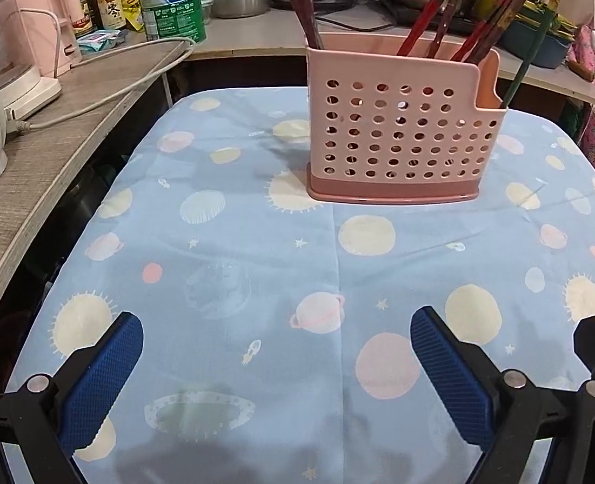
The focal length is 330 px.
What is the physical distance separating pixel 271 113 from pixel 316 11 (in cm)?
50.0

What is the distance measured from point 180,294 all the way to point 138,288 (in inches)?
1.58

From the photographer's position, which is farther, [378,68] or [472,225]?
[472,225]

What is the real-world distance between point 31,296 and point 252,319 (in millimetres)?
470

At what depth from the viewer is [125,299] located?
0.820 feet

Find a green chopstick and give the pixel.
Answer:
(534, 36)

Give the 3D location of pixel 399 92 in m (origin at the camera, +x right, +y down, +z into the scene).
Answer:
(0.081, -0.113, 0.230)

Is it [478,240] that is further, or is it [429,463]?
[478,240]

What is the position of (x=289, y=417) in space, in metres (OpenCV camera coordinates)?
(-0.003, 0.115, 0.197)

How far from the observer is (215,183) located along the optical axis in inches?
13.37

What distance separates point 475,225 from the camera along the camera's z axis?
29.3cm

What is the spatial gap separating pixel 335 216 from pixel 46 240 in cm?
47.8

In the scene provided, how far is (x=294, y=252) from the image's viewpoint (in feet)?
0.921

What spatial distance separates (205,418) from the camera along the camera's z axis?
0.638 ft

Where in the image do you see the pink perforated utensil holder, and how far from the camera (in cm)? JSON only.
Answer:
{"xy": [402, 133], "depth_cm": 25.9}

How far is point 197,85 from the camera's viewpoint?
0.638 m

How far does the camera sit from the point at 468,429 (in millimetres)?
69

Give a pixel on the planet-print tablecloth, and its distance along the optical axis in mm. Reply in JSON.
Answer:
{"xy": [251, 273], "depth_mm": 268}

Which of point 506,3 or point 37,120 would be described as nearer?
point 506,3

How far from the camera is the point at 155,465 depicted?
0.556 ft
